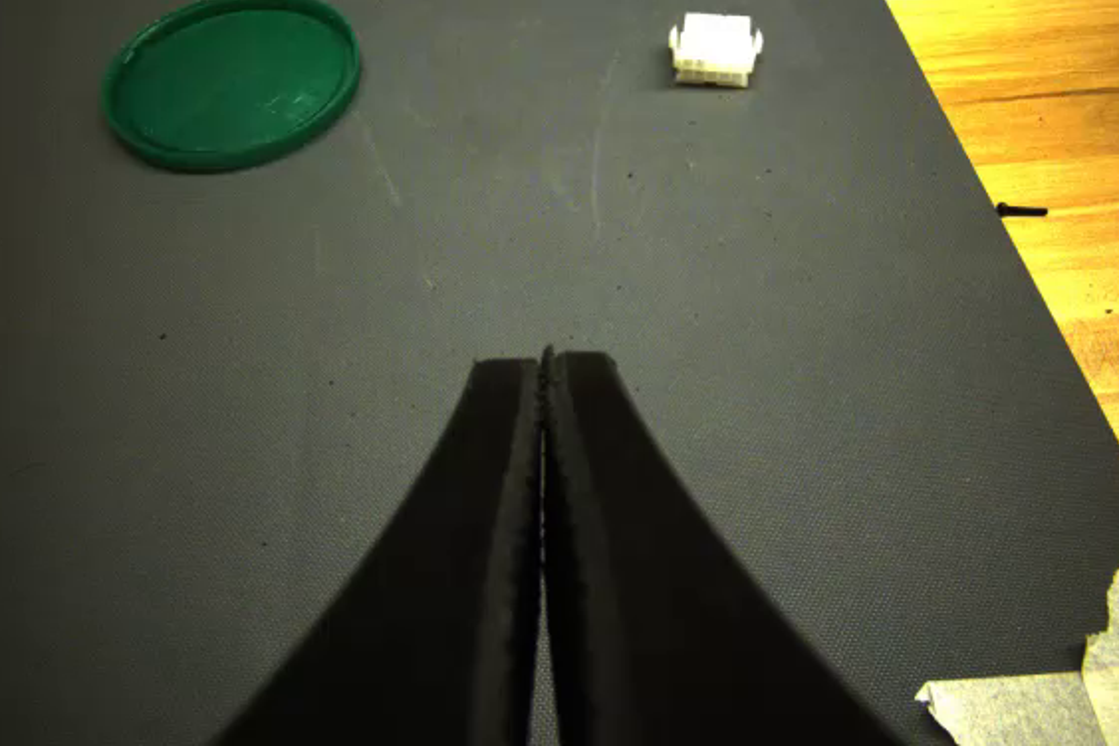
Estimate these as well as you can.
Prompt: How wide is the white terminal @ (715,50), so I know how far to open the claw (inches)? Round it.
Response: Around 1 inch across.

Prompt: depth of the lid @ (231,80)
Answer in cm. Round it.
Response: It's 36 centimeters away.

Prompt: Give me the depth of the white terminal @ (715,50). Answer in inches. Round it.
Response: It's about 14 inches away.

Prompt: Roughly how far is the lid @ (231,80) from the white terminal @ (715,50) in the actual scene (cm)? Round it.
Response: Just about 14 centimeters.

